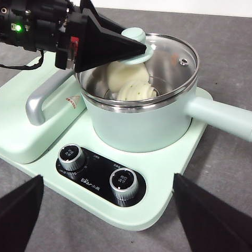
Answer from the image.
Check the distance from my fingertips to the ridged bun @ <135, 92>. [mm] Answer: ~212 mm
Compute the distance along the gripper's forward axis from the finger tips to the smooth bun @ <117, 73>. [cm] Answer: ~24.6 cm
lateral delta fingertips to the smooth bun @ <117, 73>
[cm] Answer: Right 1.4 cm
